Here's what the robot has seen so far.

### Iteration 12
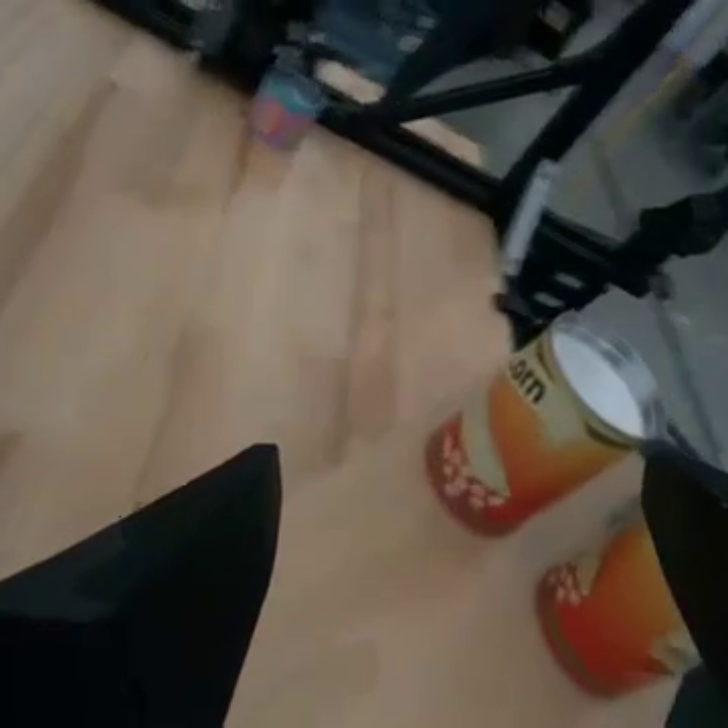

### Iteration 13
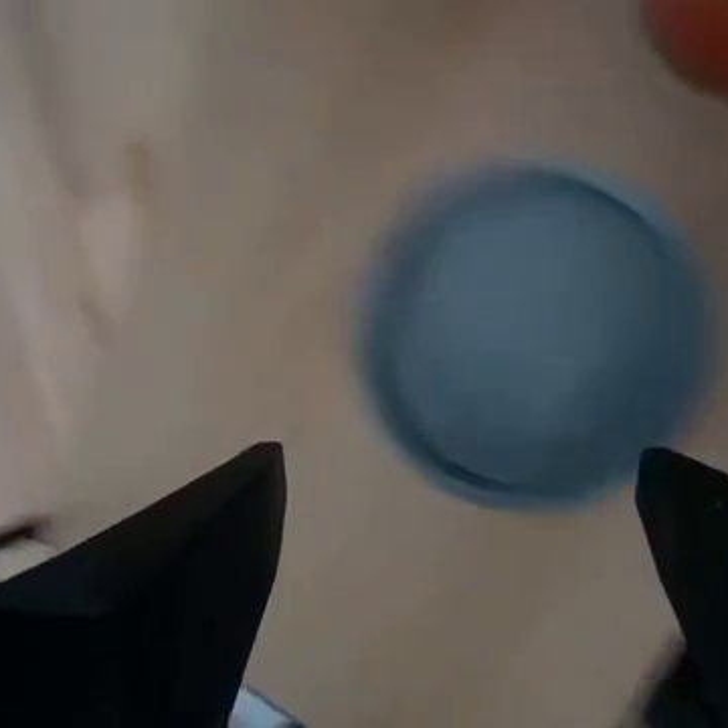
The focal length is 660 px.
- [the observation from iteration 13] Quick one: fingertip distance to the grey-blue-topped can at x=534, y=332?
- 8.0 cm
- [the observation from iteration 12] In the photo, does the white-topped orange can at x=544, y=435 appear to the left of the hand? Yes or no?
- no
